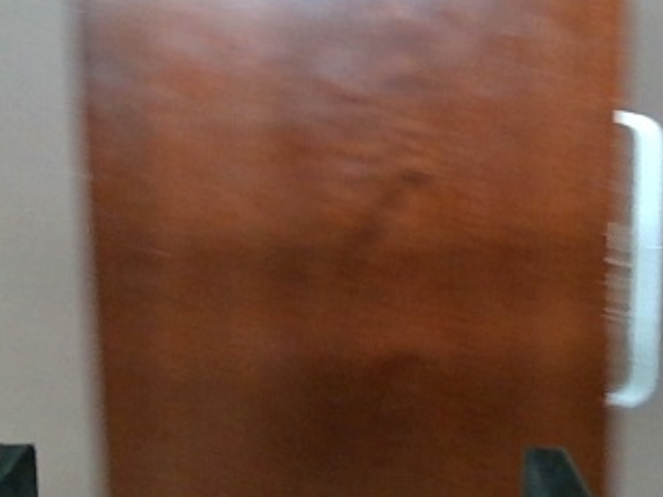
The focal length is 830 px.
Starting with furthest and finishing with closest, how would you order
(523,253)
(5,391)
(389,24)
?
(5,391)
(523,253)
(389,24)

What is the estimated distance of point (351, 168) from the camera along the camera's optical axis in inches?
15.07

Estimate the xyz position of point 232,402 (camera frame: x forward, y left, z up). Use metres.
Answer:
(0.411, 0.048, -0.074)

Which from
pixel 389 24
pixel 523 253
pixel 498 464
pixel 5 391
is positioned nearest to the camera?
pixel 389 24

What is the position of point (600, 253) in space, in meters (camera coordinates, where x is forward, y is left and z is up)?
(0.393, -0.128, -0.002)

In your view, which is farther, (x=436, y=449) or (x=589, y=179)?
(x=436, y=449)

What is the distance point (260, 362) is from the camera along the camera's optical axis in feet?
1.332

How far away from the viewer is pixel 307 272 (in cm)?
39.5

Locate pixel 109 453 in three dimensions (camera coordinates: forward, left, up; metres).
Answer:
(0.420, 0.110, -0.100)

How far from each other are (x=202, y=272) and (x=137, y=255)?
0.032 metres

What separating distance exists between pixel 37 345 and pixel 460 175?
0.381m

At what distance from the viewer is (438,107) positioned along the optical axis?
376mm

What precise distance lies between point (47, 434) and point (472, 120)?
0.431 metres

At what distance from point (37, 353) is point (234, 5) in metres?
0.365

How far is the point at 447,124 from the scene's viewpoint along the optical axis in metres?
0.378

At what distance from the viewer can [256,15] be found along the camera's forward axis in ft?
1.198

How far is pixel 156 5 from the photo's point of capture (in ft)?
1.194

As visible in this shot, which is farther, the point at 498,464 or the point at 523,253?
the point at 498,464

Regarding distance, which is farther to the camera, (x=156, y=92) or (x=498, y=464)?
(x=498, y=464)

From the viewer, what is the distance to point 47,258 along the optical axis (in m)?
0.606

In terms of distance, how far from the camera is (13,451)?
0.151 meters

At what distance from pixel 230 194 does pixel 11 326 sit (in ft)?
1.022

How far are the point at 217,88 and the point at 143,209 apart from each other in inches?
2.64
